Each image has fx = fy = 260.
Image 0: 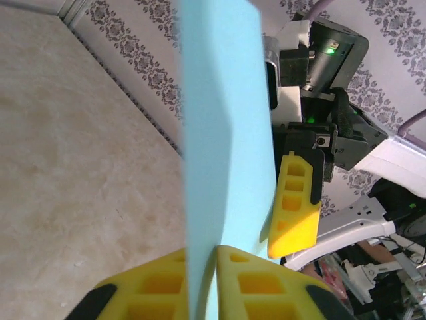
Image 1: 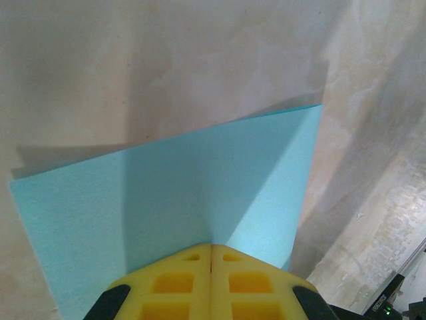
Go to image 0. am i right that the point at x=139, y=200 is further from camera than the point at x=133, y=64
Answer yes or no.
no
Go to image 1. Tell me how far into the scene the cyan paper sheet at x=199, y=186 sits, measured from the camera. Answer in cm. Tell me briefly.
Roughly 7.9 cm.
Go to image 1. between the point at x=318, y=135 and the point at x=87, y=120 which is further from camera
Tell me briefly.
It would be the point at x=318, y=135.
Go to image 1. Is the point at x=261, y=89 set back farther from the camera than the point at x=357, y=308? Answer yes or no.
no
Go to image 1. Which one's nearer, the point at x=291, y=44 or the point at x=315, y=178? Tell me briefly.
The point at x=291, y=44, it seems.
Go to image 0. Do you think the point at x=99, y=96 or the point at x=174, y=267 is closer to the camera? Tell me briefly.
Going with the point at x=174, y=267.
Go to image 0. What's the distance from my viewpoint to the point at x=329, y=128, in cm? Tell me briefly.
The camera is 19.4 cm from the point at x=329, y=128.
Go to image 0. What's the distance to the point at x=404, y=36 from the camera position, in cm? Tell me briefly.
About 53.8 cm from the camera.
